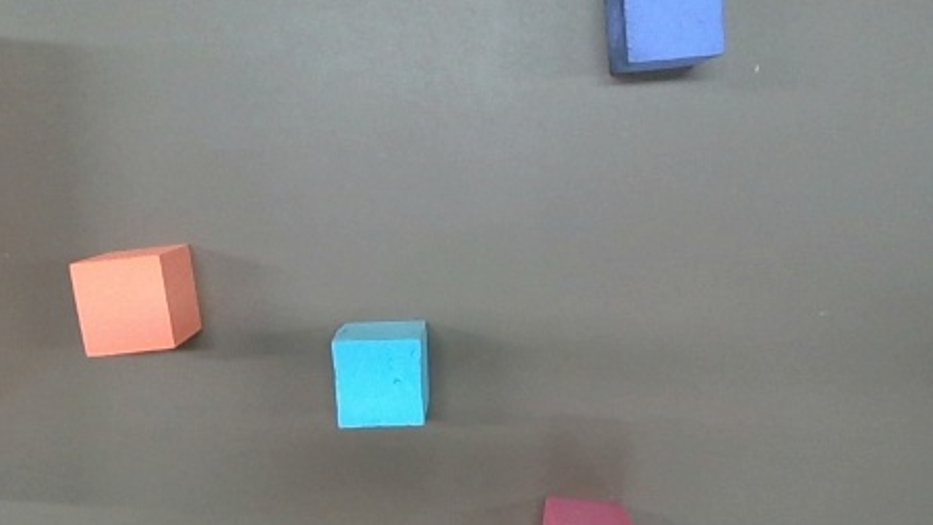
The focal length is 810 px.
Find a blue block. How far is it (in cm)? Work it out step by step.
Position in the image: (382, 357)
Opposite edges: (335, 376), (428, 372)
Size in pixels = √((428 − 335)² + (376 − 372)²) = 93 px
Actual size ≈ 6.0 cm
Depth = focal length × actual size ÷ size in pixels = 810 × 6.0 ÷ 93 = 52.3 cm
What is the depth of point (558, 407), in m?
0.594
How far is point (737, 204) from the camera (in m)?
0.562
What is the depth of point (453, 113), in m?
0.550
